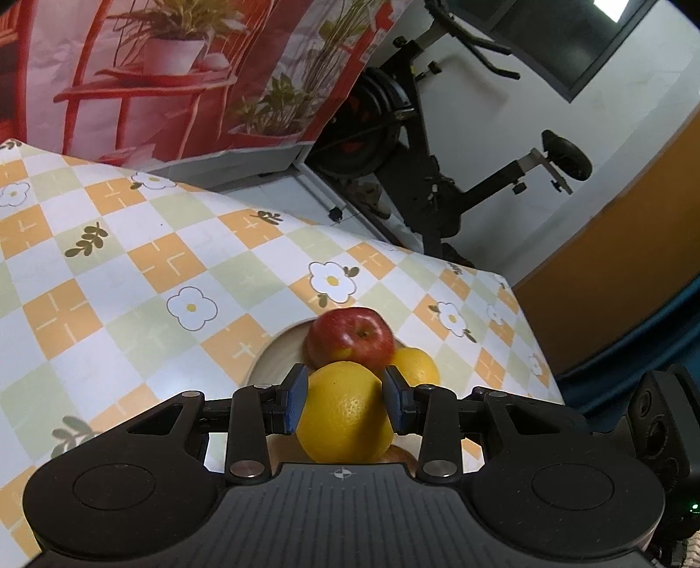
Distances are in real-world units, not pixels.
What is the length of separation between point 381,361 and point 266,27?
783 mm

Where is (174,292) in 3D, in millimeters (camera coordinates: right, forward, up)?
(-140, 247, 3)

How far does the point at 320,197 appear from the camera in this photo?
1315mm

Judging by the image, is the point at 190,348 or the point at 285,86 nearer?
the point at 190,348

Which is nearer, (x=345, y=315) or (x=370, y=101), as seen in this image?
(x=345, y=315)

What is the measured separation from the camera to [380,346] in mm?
248

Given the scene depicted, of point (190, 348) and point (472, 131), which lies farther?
point (472, 131)

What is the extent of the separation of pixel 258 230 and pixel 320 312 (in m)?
0.11

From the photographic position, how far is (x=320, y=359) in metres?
0.24

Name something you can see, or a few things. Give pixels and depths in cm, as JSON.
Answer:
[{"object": "plate", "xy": [273, 355], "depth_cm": 23.8}, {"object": "yellow citrus", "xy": [344, 413], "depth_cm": 14.4}]

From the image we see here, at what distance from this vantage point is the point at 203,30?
0.46 meters

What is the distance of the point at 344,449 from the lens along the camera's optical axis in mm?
140

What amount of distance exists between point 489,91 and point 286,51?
2.851 ft

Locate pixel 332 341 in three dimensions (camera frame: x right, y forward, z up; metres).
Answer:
(-0.008, 0.238, -0.033)

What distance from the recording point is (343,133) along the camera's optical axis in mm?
1193

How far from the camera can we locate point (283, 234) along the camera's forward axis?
14.07 inches

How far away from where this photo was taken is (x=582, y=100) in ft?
2.81

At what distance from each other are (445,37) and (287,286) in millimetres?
1407
